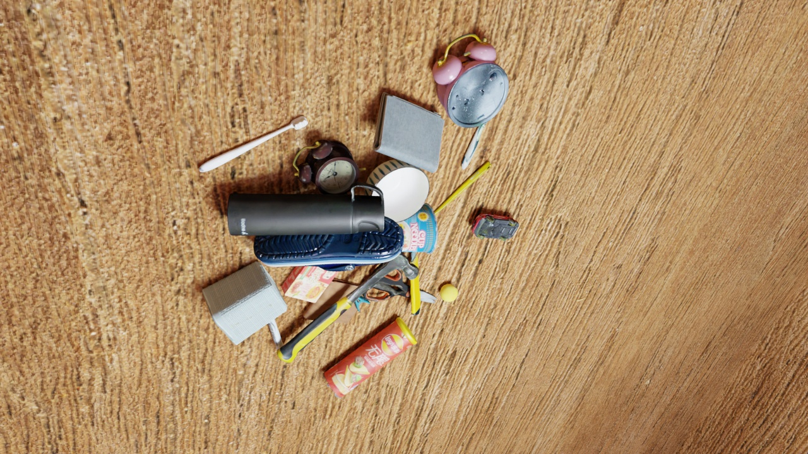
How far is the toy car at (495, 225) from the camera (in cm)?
122.9
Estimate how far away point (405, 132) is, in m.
0.95
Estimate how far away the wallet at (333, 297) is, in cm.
118.1
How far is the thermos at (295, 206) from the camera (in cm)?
92.3
